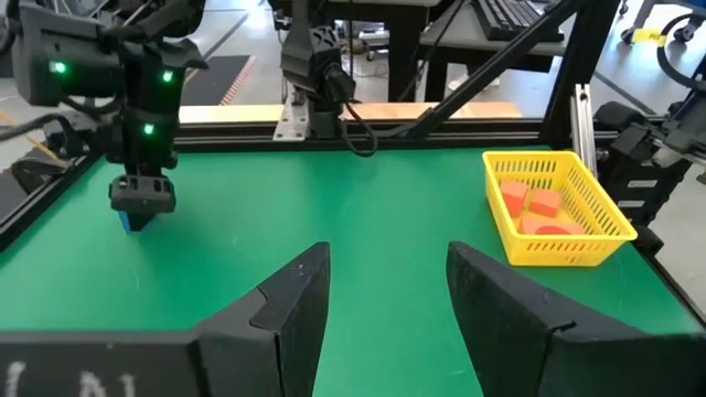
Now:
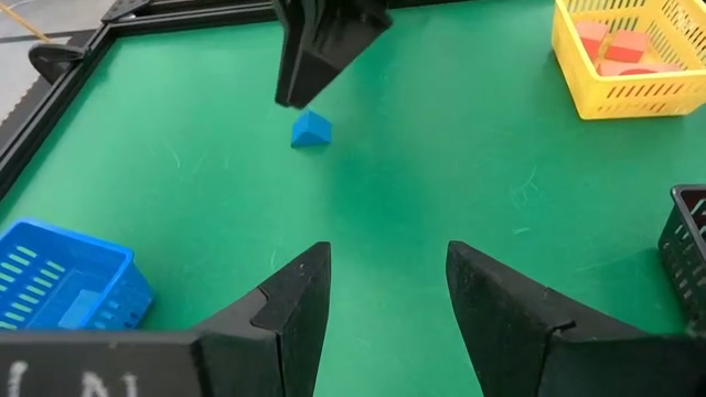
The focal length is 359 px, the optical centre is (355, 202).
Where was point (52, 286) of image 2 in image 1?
out of view
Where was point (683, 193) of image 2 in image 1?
hidden
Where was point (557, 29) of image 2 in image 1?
[488, 184]
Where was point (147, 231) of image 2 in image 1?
hidden
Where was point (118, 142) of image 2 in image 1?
[79, 258]
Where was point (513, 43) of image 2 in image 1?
[455, 190]
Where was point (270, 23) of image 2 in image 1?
[247, 154]
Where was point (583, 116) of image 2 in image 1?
[511, 261]
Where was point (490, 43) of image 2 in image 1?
[435, 189]
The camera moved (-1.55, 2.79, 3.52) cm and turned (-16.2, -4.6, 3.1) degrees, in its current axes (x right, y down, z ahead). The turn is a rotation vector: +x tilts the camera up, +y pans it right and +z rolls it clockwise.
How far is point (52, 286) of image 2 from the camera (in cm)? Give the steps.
Match in image 1: out of view, so can't triangulate
Depth by eye ≈ 28.2 cm
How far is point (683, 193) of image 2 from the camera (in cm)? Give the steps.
Match in image 1: hidden, so can't triangulate
Depth by eye ≈ 21.7 cm
